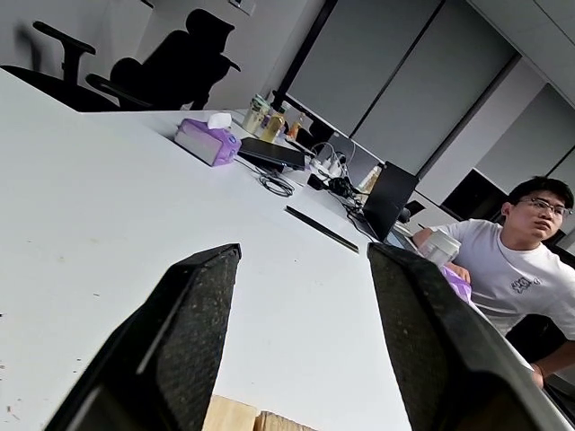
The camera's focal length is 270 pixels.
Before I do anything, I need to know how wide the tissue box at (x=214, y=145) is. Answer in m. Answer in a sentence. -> The tissue box at (x=214, y=145) is approximately 0.062 m in width.
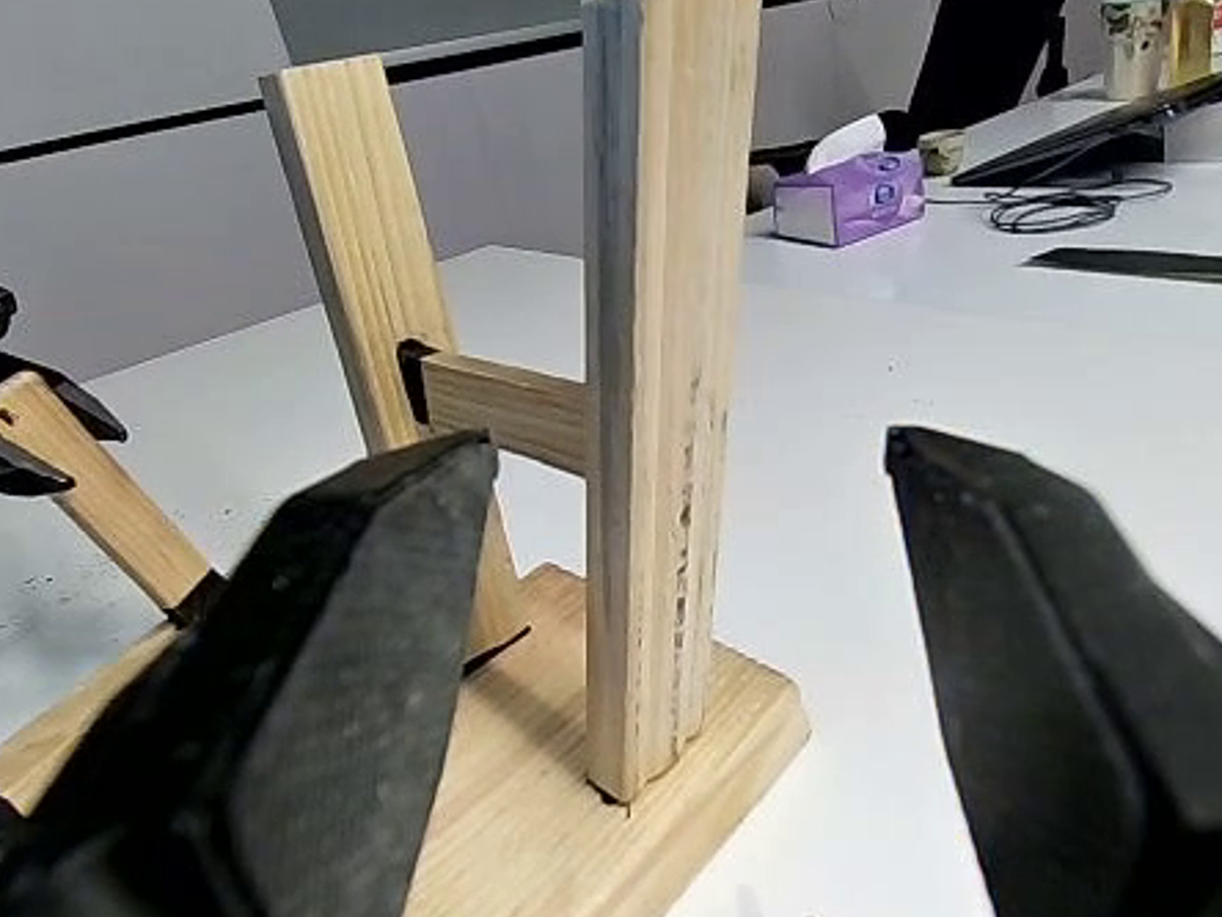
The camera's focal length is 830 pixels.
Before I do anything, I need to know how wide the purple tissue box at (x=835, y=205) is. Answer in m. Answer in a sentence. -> The purple tissue box at (x=835, y=205) is approximately 0.070 m in width.
